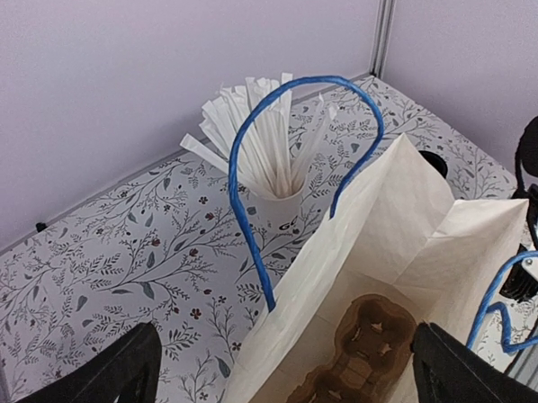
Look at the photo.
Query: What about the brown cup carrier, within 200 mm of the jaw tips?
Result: nope
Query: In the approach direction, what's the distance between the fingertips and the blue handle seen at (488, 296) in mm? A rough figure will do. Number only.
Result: 27
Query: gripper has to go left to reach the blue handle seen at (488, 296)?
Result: nope
